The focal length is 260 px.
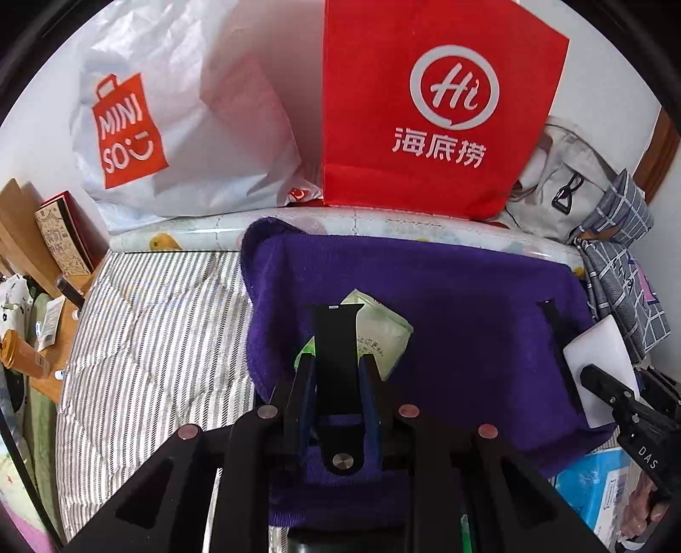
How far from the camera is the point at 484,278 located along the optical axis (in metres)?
0.225

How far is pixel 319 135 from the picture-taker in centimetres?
26.6

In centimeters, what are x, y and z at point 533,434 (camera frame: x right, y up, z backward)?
(17.5, -12.3, -15.8)

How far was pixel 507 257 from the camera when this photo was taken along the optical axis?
219 millimetres

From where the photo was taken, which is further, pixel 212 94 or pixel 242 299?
pixel 242 299

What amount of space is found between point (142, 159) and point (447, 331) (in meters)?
0.295

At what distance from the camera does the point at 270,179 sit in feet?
0.755

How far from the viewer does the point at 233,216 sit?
224 mm

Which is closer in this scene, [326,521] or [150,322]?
[326,521]

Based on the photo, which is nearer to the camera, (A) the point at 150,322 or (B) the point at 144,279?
(A) the point at 150,322

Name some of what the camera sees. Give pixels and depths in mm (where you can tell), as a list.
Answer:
- red bag (426,106): 175 mm
- green tissue pack (379,336): 174 mm
- white MINISO bag (170,128): 133 mm
- purple towel (468,306): 219 mm
- blue tissue pack (596,485)

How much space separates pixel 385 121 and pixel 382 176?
63 mm

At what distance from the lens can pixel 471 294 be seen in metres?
0.224

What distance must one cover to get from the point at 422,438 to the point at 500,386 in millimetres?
174

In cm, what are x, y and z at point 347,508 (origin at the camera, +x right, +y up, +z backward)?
(0.7, -13.4, -12.5)

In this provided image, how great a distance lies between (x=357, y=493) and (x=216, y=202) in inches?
10.33

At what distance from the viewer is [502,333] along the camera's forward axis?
0.208m

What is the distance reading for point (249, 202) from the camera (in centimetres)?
22.7
